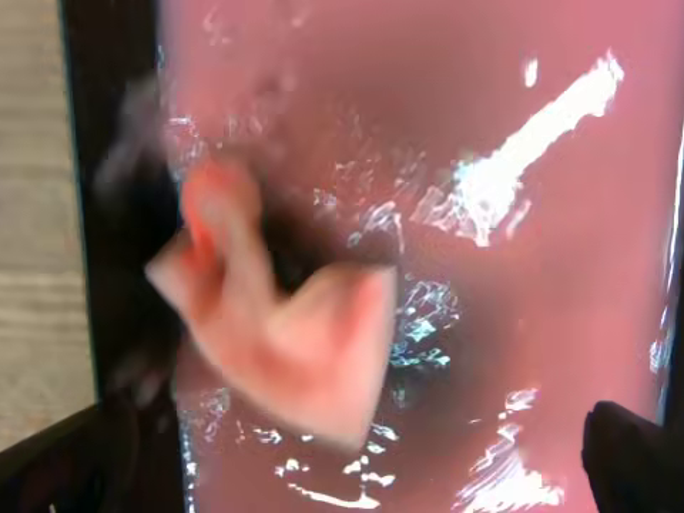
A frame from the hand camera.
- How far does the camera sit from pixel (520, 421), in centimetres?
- 16.2 cm
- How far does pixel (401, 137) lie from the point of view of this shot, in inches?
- 5.9 in
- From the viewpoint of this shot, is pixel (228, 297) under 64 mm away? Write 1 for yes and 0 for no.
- 0
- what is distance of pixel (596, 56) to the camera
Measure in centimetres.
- 13.9 cm
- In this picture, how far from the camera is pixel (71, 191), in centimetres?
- 17.3 cm
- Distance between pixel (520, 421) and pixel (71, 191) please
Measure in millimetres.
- 183 mm
